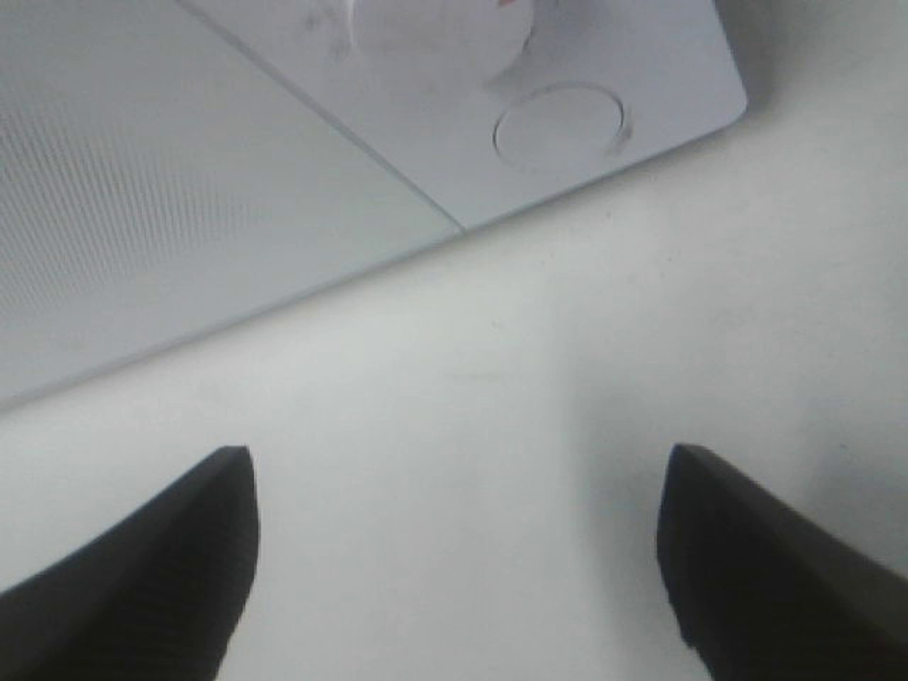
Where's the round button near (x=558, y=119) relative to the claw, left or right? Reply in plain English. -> Confirmed: right.
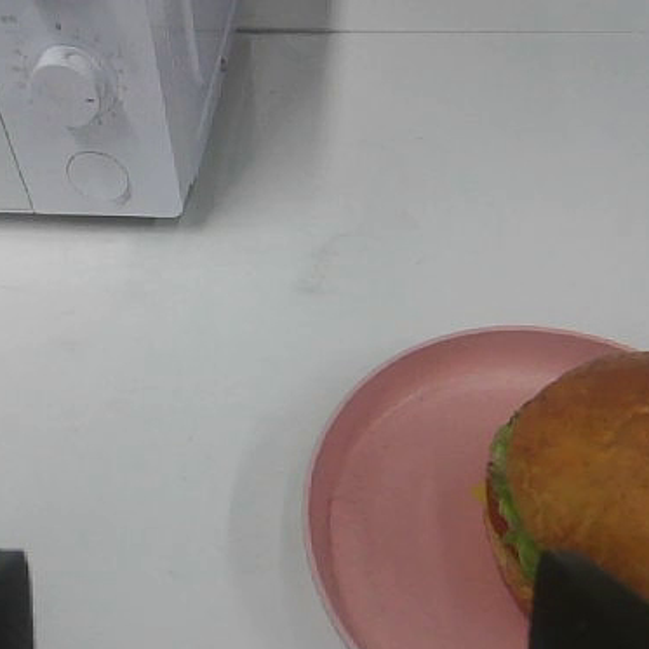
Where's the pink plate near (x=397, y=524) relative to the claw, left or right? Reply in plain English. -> Confirmed: right.
